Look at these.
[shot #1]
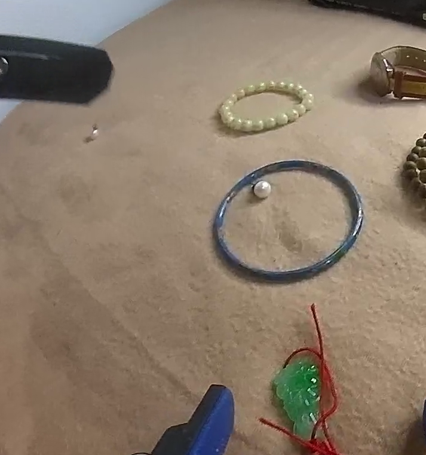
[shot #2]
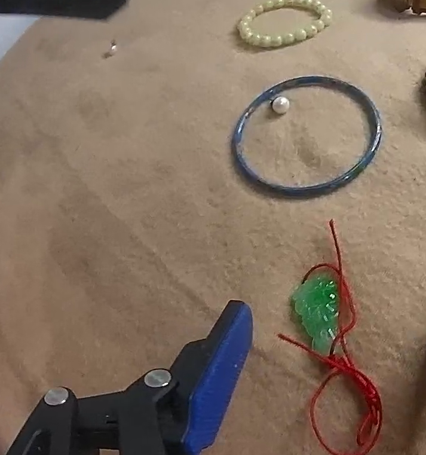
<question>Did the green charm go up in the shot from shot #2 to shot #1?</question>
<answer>no</answer>
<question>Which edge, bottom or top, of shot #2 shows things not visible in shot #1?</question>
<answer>bottom</answer>
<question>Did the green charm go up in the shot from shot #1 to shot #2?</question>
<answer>yes</answer>
